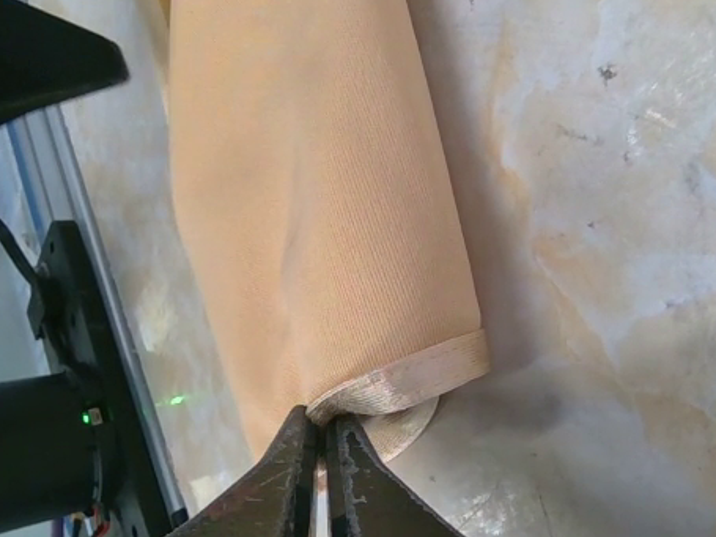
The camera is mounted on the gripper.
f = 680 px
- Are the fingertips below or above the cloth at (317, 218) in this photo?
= Below
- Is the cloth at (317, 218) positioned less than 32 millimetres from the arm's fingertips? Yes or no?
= No
